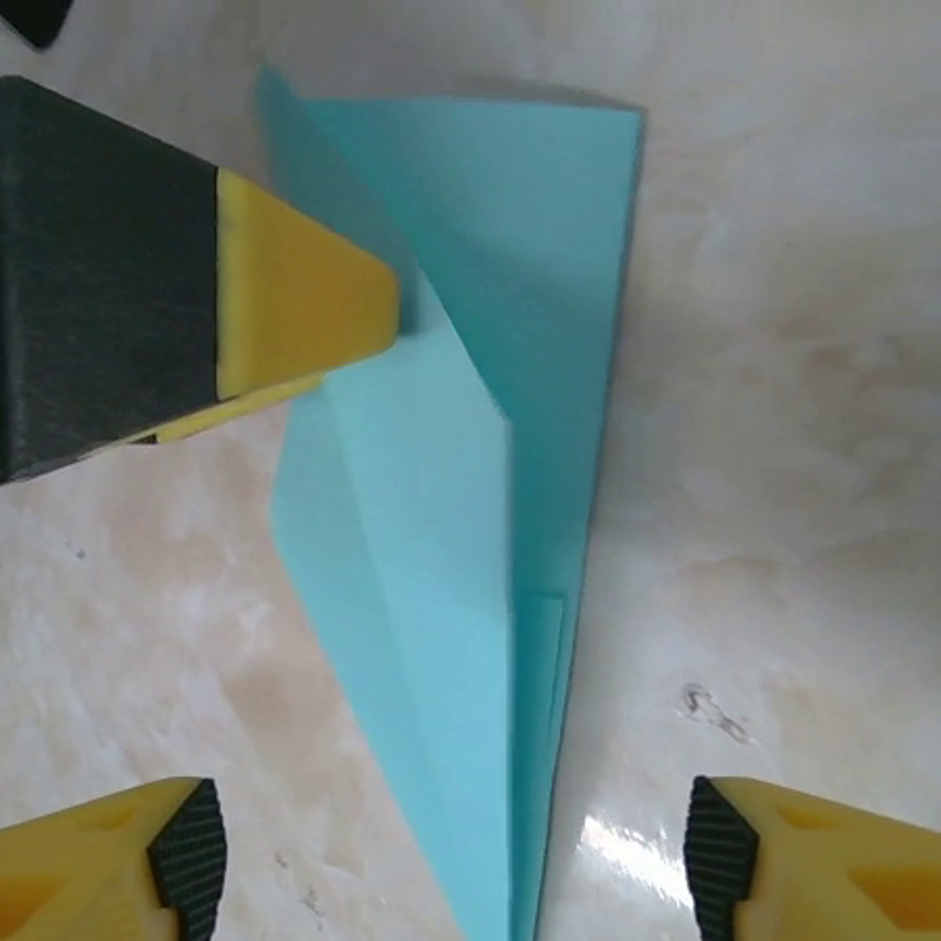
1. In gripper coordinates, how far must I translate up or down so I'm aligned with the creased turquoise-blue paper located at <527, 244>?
4.6 cm up.
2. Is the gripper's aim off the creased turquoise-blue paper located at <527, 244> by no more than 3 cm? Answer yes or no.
No.
